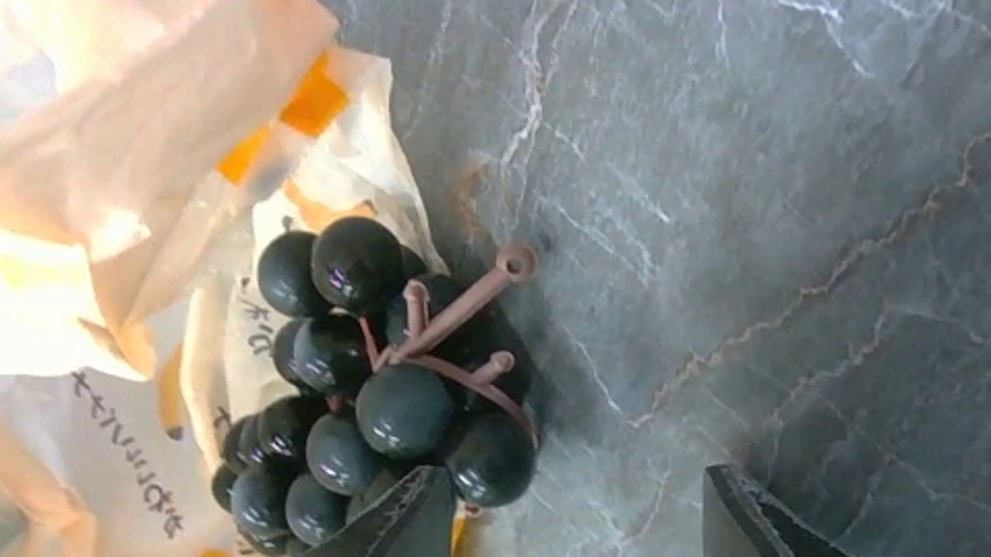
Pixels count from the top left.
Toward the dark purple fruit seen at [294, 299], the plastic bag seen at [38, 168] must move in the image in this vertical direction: down.
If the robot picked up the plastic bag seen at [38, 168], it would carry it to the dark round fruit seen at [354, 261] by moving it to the right in the frame.
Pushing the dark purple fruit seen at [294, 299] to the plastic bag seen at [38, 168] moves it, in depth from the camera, closer
